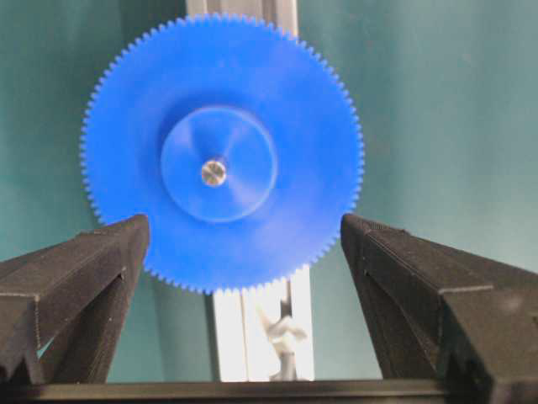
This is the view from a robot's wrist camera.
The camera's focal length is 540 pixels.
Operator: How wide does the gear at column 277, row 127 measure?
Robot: 152 mm or so.
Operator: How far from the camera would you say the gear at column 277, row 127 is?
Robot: Close to 283 mm.
